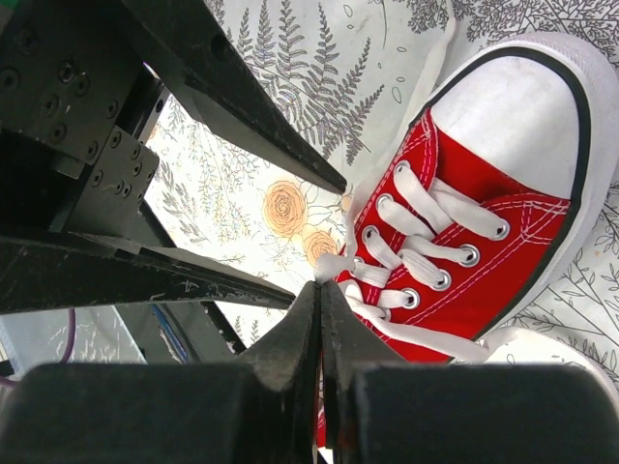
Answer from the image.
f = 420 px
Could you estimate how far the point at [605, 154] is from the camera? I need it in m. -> It's 0.146 meters away.
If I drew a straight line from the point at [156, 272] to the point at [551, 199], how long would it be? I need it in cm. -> That's roughly 14.4 centimeters.
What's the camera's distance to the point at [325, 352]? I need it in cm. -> Roughly 8.7 centimeters.
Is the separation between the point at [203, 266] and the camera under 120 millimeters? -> Nope
